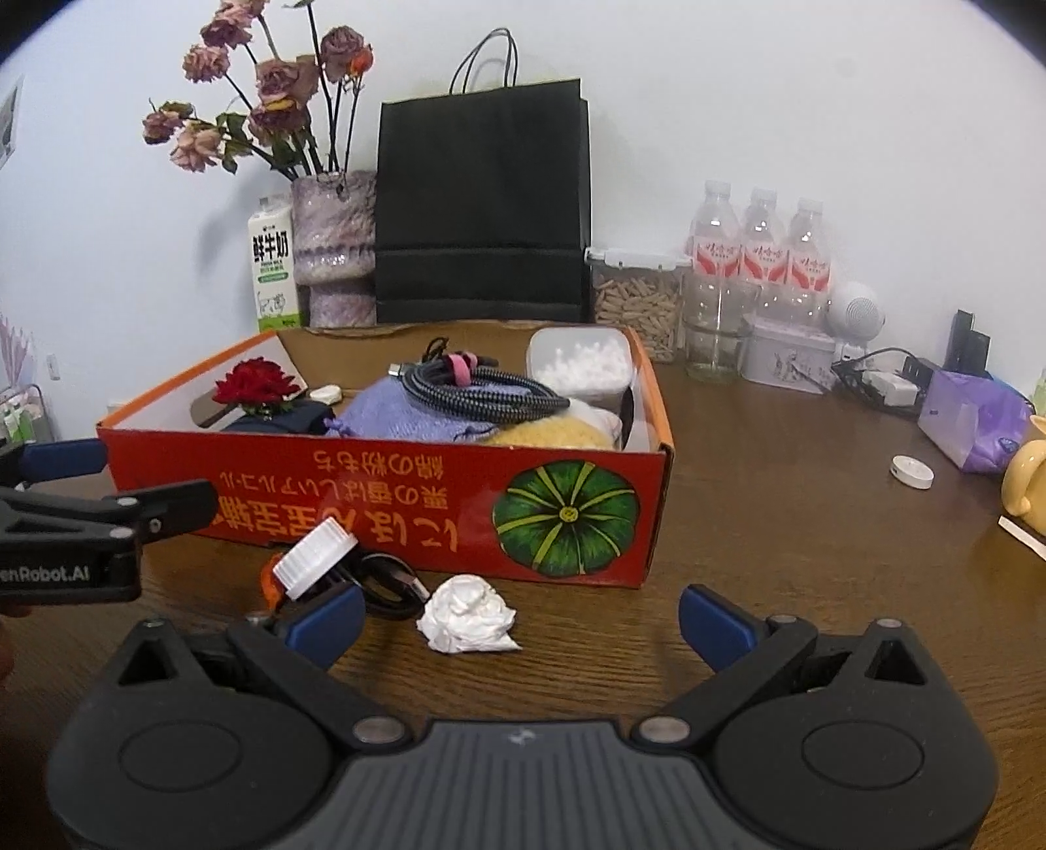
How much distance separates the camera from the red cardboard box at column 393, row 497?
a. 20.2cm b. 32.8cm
a
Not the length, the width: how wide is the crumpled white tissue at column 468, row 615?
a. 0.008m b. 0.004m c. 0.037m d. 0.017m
c
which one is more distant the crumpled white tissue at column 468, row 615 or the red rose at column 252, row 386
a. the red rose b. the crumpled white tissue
a
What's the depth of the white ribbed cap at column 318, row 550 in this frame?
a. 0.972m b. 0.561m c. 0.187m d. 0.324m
c
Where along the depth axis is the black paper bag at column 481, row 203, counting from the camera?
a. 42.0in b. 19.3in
b
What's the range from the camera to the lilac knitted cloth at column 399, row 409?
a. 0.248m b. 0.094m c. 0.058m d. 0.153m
a
